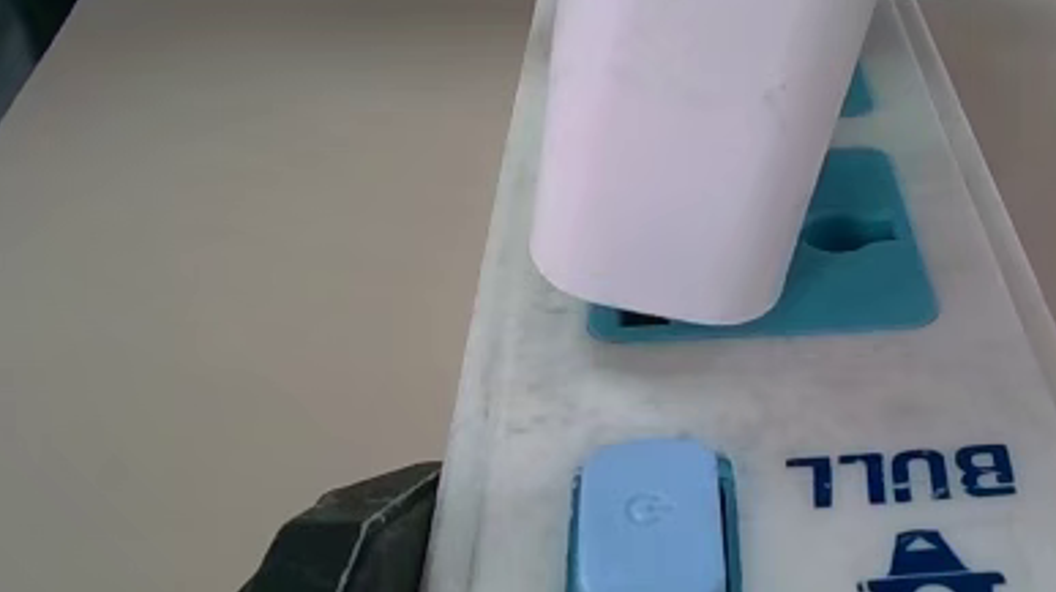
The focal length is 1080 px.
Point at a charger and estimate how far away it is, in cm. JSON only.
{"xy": [702, 47], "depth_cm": 7.6}
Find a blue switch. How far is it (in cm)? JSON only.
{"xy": [645, 544], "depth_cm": 7.7}
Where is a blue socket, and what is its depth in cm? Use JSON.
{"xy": [877, 287], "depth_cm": 10.1}
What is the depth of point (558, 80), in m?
0.083
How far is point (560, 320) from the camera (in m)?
0.101
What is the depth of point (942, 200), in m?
0.113
